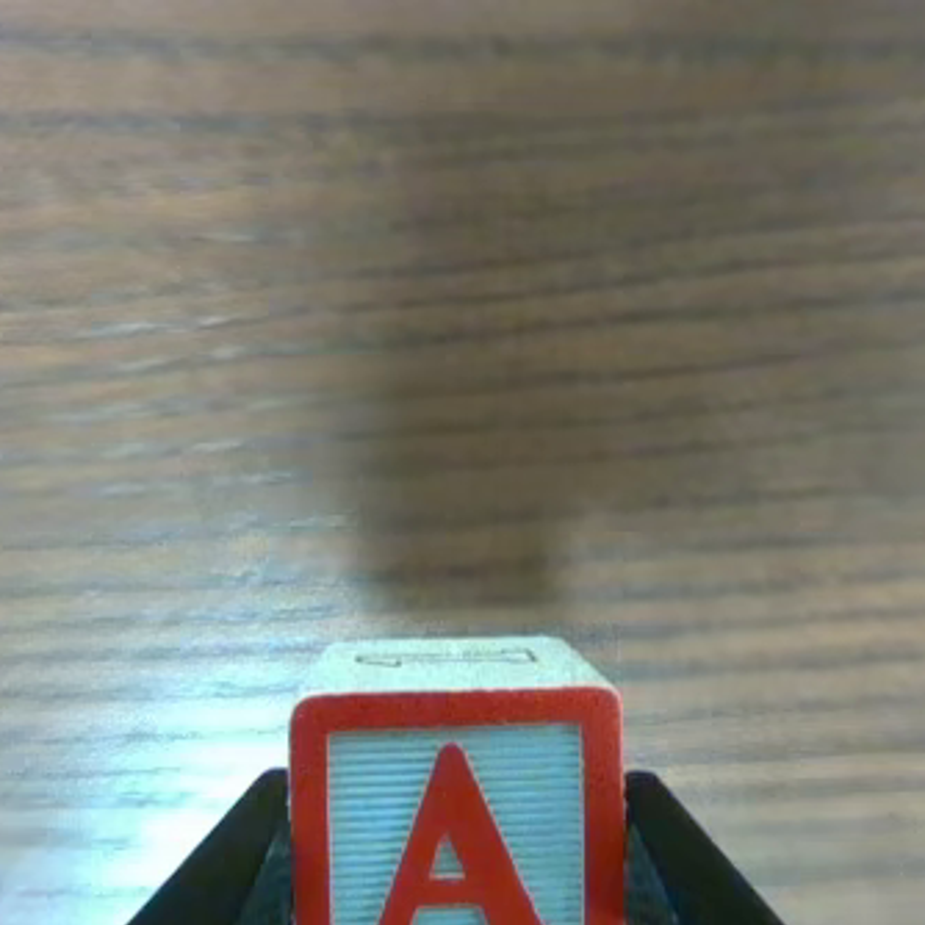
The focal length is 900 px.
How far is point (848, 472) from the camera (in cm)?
13.4
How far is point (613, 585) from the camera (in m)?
0.14
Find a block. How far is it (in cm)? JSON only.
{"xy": [455, 732], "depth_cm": 7.7}
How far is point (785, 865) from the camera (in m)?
0.14
